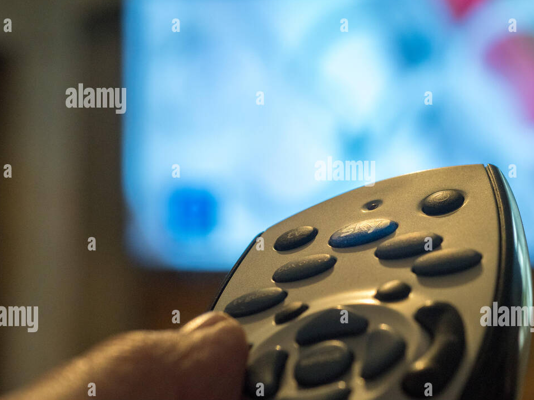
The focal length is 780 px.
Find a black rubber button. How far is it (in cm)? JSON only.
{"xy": [437, 350], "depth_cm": 13.8}
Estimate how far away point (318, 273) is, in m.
0.171
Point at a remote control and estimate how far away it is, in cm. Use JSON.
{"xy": [389, 293], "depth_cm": 15.4}
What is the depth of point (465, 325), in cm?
14.1
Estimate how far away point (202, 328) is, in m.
0.148
